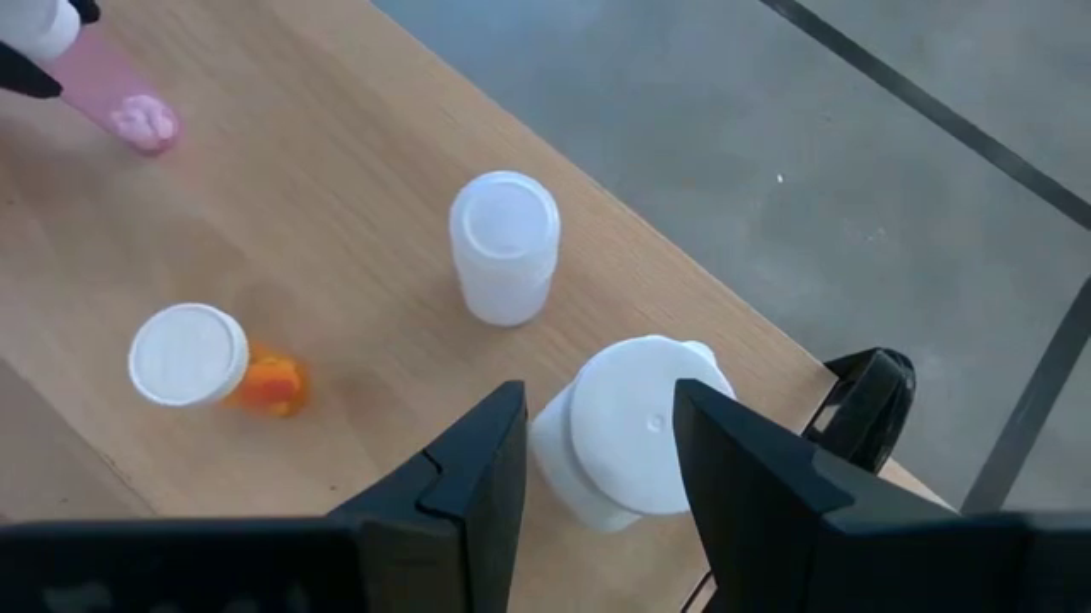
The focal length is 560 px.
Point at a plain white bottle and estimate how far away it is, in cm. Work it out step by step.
Pixel: (503, 242)
Edges: (450, 248), (558, 248)
Apparent span = 558 - 450 = 108 px
Real span ≈ 3.2 cm
Depth = focal length * real span / apparent span = 560 * 3.2 / 108 = 16.6 cm
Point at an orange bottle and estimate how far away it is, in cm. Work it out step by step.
Pixel: (207, 361)
Edges: (216, 402), (225, 314)
Apparent span = sqrt((225 - 216)^2 + (402 - 314)^2) = 88 px
Real span ≈ 2.2 cm
Depth = focal length * real span / apparent span = 560 * 2.2 / 88 = 14.0 cm
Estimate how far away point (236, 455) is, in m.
0.189
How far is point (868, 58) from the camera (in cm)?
154.4
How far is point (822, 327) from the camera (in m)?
1.310
